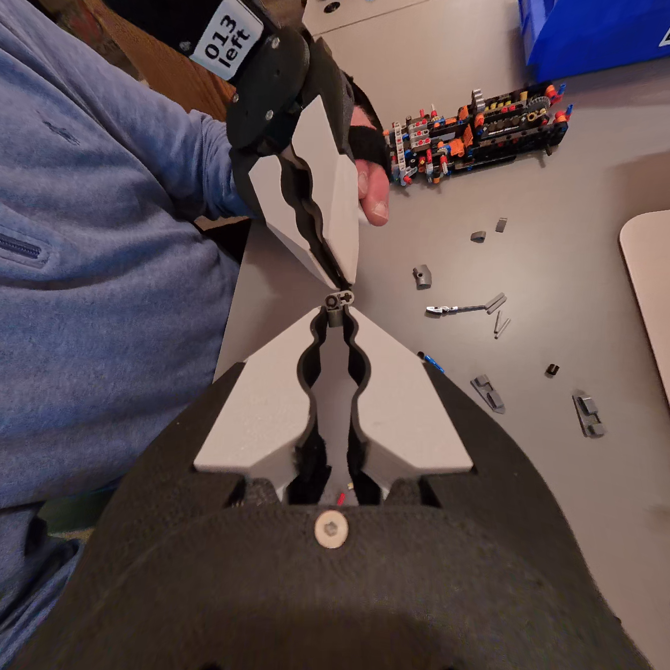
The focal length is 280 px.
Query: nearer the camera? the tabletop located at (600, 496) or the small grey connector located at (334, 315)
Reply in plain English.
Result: Should be the small grey connector.
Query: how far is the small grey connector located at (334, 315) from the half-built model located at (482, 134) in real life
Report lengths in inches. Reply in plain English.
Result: Looks like 13.6 in.
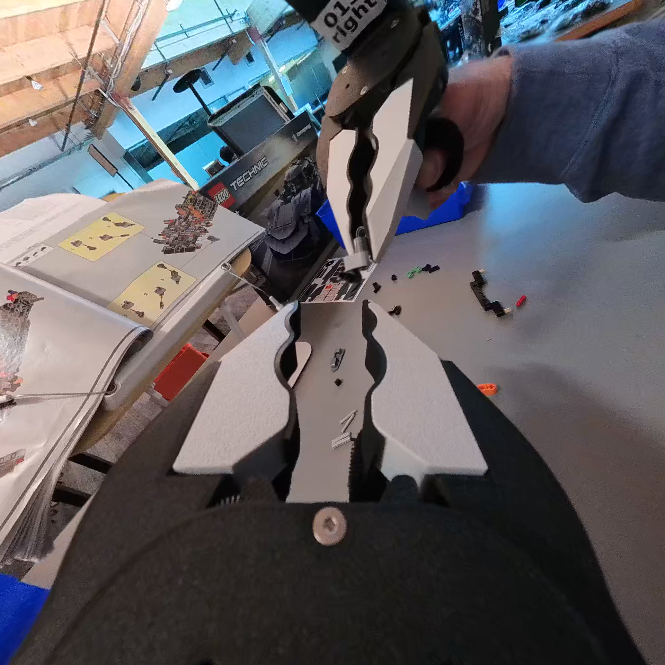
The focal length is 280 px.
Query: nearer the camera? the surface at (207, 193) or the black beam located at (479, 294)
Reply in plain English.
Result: Should be the black beam located at (479, 294).
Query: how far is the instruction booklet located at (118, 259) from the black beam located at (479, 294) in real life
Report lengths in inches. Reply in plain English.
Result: Looks like 17.8 in.
